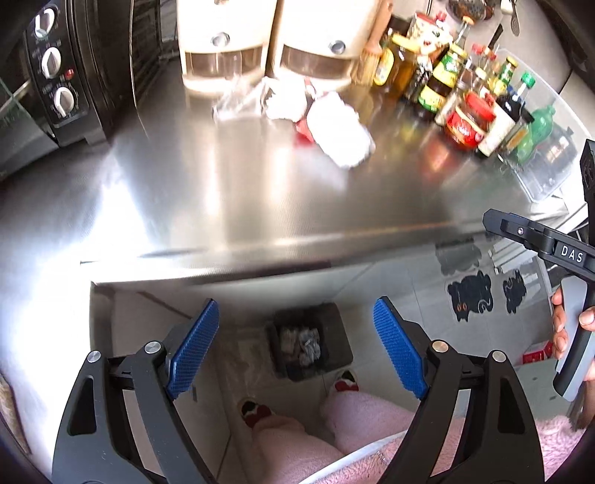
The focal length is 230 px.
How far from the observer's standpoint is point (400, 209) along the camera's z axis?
0.24 meters

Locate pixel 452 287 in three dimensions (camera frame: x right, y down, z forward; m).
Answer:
(0.943, 0.288, 1.138)

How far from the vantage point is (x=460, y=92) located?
29.9 centimetres

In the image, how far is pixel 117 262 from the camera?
0.16 m

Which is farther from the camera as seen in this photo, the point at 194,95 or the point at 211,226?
the point at 194,95

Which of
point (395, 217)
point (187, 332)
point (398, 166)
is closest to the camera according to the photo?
point (187, 332)

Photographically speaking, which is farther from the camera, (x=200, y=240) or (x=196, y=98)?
(x=196, y=98)

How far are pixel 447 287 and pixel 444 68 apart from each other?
1.23 meters

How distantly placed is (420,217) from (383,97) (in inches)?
11.70

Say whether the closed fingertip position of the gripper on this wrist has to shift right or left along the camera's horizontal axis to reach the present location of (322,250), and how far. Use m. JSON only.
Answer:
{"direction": "right", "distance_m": 0.022}

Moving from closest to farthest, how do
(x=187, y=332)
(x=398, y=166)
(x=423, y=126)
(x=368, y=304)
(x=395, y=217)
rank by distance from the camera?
(x=187, y=332) → (x=395, y=217) → (x=398, y=166) → (x=423, y=126) → (x=368, y=304)

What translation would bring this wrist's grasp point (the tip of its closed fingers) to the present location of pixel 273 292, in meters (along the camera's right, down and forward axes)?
(-0.043, 0.062, 0.283)

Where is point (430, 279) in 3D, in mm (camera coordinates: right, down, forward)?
(759, 223, 1133)

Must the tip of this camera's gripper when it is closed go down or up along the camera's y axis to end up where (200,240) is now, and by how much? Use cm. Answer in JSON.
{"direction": "up", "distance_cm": 3.4}

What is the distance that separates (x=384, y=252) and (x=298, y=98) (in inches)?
8.21

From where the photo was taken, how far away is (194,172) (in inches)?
8.34

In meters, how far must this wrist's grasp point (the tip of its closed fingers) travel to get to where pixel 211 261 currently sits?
0.08

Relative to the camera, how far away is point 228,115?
0.25m

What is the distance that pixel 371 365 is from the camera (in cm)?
88.6

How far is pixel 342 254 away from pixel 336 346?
521 millimetres

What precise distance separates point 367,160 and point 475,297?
57.83 inches

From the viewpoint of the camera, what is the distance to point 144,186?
0.20 metres

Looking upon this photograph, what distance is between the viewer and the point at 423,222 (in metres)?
0.23

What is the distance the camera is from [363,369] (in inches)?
34.33

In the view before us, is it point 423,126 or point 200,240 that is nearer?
point 200,240

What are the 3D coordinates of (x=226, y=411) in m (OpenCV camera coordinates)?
(-0.282, 0.679, 0.689)

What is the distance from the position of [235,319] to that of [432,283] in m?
1.07
